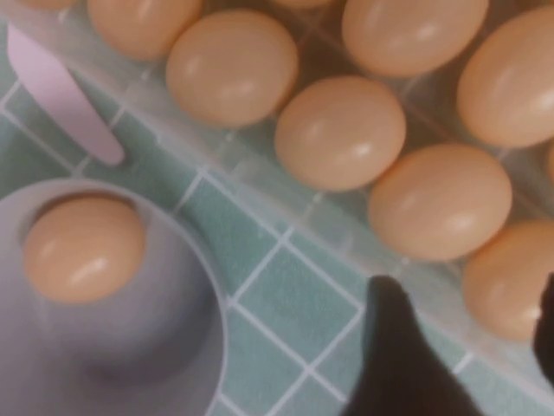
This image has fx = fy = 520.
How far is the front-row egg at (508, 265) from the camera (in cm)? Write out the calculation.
True size ≈ 4.3 cm
Edge pixels: (508, 225), (508, 339)
Apparent size = 339 - 225 = 114 px
Depth = focal length · true size / apparent size = 520 · 4.3 / 114 = 19.6 cm
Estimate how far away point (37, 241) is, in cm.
21.6
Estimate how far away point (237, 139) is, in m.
0.239
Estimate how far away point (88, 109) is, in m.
0.245
